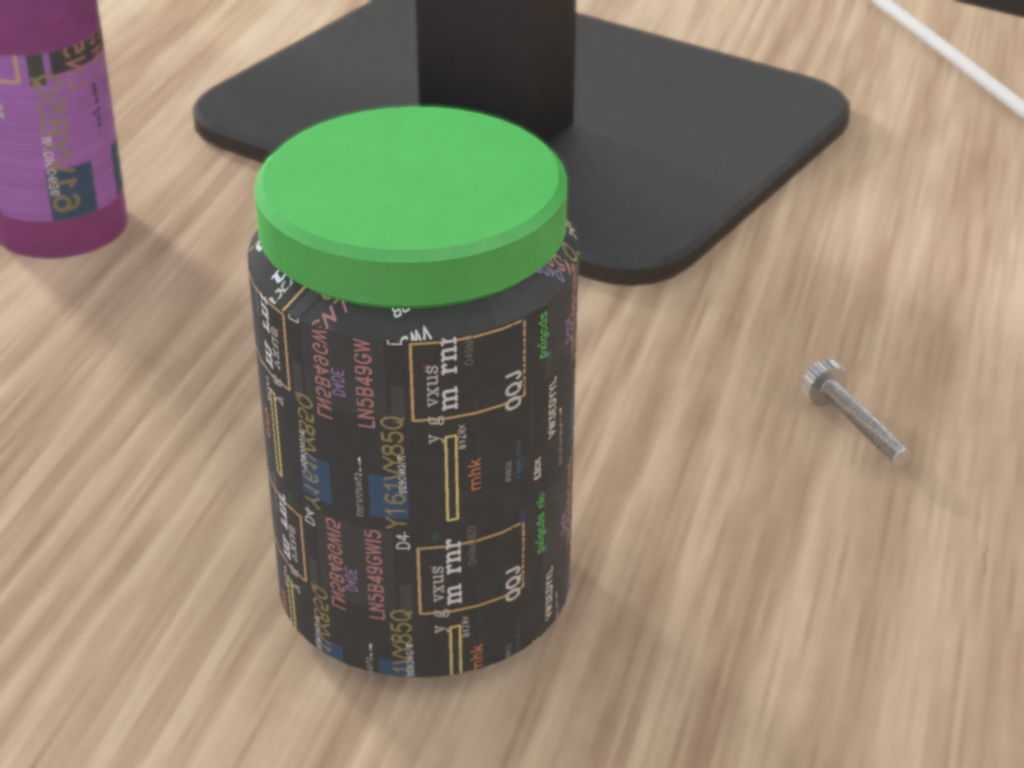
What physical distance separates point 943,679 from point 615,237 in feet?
0.71

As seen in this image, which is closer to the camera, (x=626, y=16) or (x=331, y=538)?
(x=331, y=538)

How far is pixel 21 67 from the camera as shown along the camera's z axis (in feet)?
1.93

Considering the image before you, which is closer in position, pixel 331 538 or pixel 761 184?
pixel 331 538

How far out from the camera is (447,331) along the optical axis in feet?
1.30

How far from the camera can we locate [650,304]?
0.61 meters

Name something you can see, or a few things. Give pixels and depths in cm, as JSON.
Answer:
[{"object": "jar", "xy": [417, 385], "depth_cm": 40.3}]

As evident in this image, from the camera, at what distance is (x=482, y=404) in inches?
16.15

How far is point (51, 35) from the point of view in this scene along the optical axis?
58.5cm

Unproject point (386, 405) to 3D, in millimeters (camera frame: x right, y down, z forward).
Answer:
(-28, 5, 406)

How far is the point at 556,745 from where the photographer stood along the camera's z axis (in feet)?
1.46

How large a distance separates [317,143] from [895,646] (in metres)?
0.20

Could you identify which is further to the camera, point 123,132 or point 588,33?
point 588,33

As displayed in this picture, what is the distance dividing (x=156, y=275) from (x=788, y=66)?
11.39 inches

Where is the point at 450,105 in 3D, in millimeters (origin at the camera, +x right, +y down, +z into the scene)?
(-23, -106, 689)

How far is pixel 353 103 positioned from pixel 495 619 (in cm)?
31.1

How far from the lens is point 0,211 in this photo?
62.5 cm

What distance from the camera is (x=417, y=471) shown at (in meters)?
0.42
